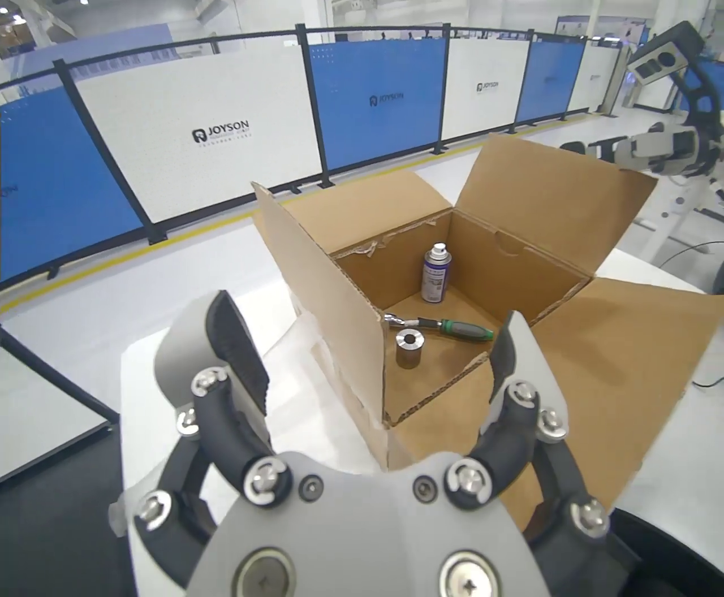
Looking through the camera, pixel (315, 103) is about 214.1 cm away.
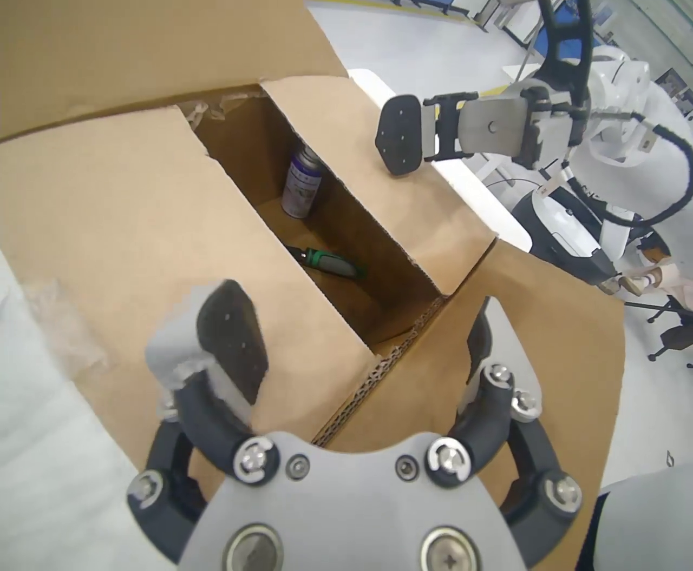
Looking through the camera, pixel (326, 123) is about 22.2 cm away.
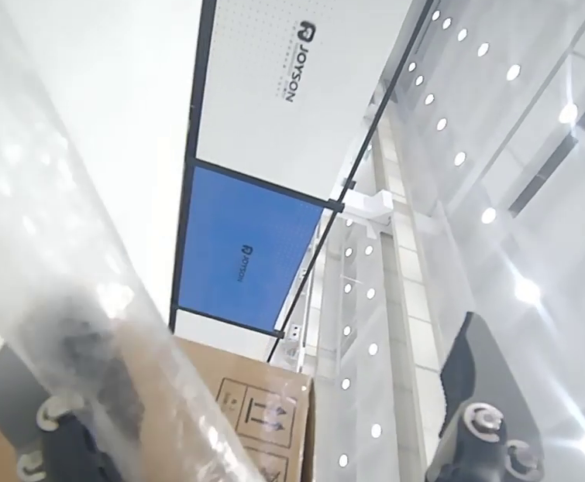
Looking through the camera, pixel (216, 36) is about 212.2 cm away.
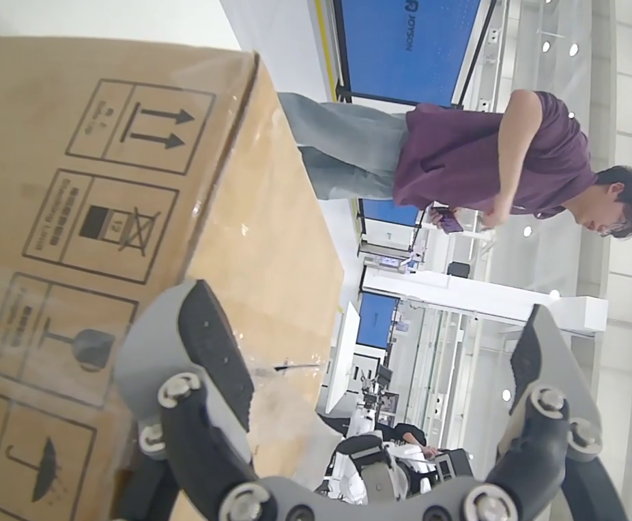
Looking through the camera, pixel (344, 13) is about 239.3 cm away.
